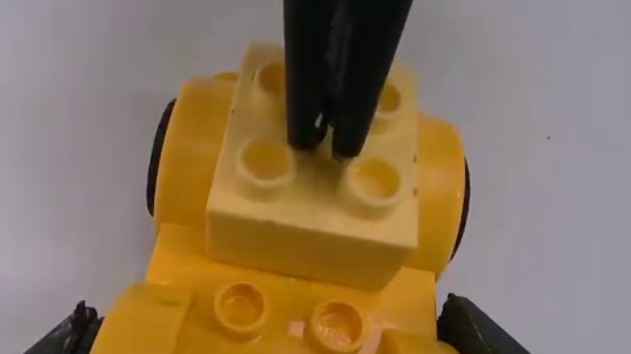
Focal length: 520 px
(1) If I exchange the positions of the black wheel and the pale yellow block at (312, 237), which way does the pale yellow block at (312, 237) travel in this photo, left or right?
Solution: left
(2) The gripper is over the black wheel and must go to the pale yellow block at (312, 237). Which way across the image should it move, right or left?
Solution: right
